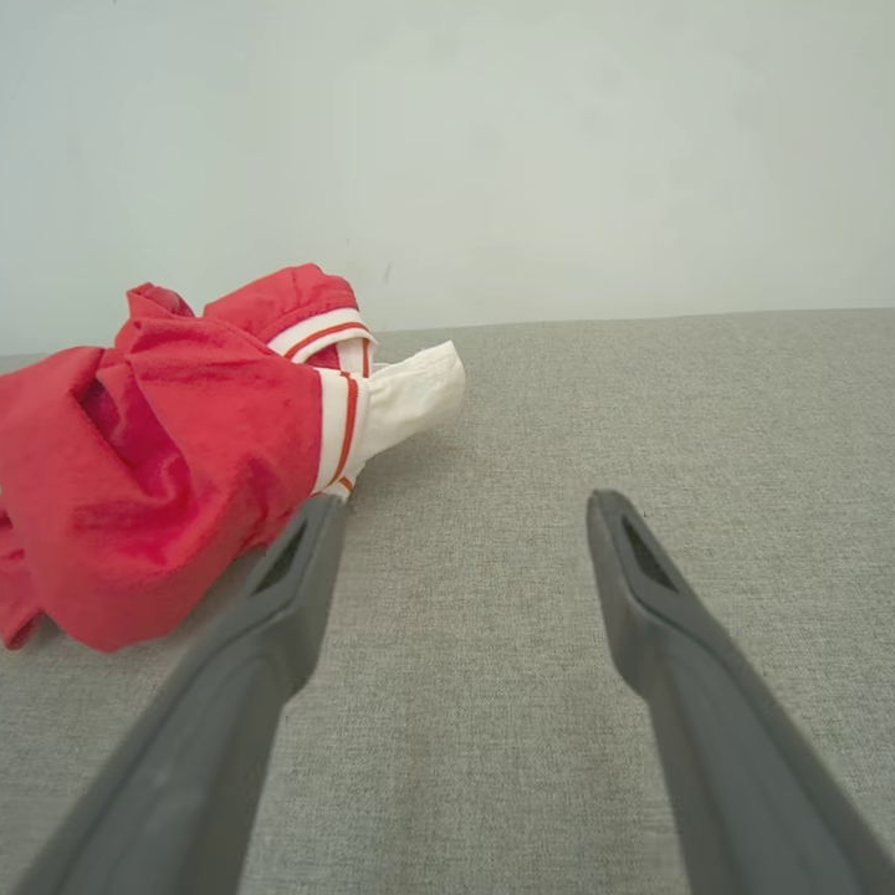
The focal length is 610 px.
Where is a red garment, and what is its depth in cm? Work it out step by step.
Position in the image: (156, 443)
Endpoints: (101, 348), (236, 556)
Apparent span = sqrt((236 - 101)^2 + (556 - 348)^2) = 248 px
Real span ≈ 9.1 cm
Distance from the camera = focal length * real span / apparent span = 610 * 9.1 / 248 = 22.4 cm
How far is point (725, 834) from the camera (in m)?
0.061
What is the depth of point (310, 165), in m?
0.545
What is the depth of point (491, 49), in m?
0.492
